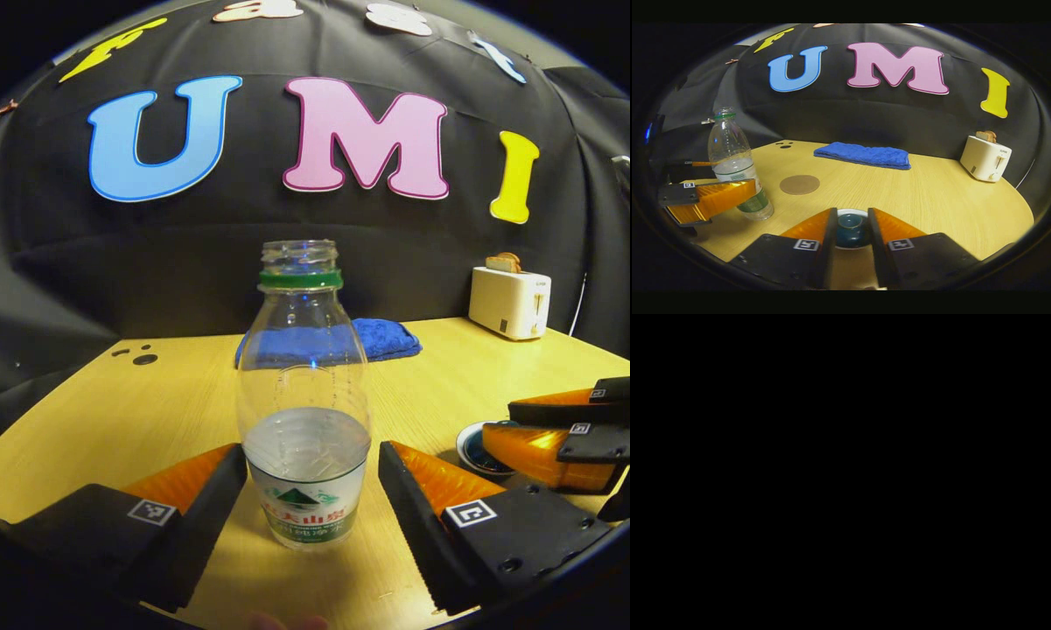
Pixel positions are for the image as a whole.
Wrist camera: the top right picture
**depth of the round brown coaster @ <799, 184>
In mm, please. Format: JSON**
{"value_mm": 294}

**So how far is the round brown coaster @ <799, 184> from the wooden table @ <942, 196> in mm? Format: JSON**
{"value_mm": 351}

**How far into the scene is the wooden table @ <942, 196>, counting from the camera in mm? Format: JSON**
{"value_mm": 230}

**the dark blue teacup lid @ <851, 224> vs the folded blue towel @ <863, 156>, which is further away
Format: JSON**
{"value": "folded blue towel"}

**How far away does the point at <949, 138> sit from the point where this was shot in mm? Format: JSON**
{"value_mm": 408}

**Is the point at <891, 119> or is the point at <800, 217> the farther one from the camera? Format: JSON**
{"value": "point at <891, 119>"}

**hey which is further back, the point at <881, 201> or the point at <760, 94>
Format: JSON**
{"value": "point at <760, 94>"}

